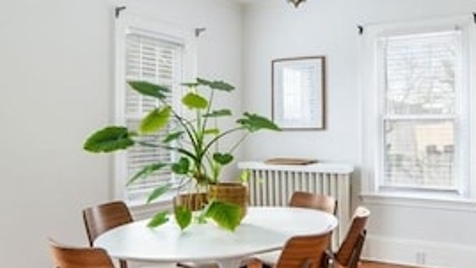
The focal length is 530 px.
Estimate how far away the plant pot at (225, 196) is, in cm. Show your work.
Opposite edges: (208, 197), (248, 197)
Physical span ~ 21.1 cm
Span in the image = 248 - 208 = 40 px
Distance = focal length * physical span / span in the image = 530 * 21.1 / 40 = 279.6 cm
